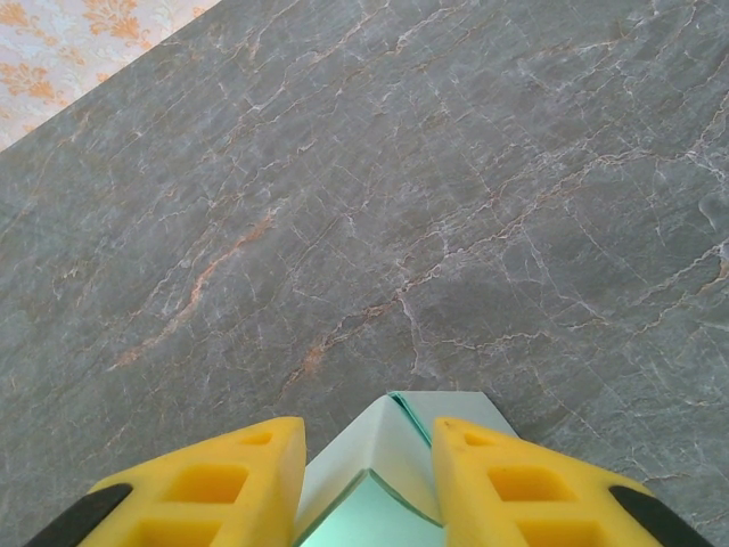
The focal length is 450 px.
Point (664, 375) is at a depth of 0.174 m.
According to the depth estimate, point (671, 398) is 0.171 m from the camera.
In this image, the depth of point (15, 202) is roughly 0.490 m.
